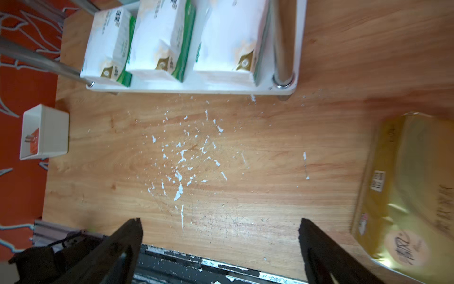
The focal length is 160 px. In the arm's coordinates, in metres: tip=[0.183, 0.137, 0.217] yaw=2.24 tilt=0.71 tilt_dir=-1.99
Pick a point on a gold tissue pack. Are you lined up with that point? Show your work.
Gold tissue pack: pixel (402, 228)
Going straight down, the gripper lands at: (265, 186)
Offset right in the picture ≈ 0.144 m
Offset up in the picture ≈ -0.022 m
Picture right, in the arm's axes = (cos(yaw), sin(yaw)) = (cos(2.24), sin(2.24)) = (-0.620, 0.784)
Picture up, in the arm's axes = (-sin(yaw), cos(yaw)) = (-0.784, -0.620)
Move = offset right × picture right + offset up × picture up = 0.144 × (-0.620, 0.784) + (-0.022) × (-0.784, -0.620) = (-0.072, 0.127) m
New position = tip + move = (0.183, 0.137) + (-0.072, 0.127) = (0.111, 0.264) m
Length of the move = √((-0.072)² + 0.127²) = 0.146 m
Lined up (within 0.02 m)? 0.146 ≥ 0.02, so no
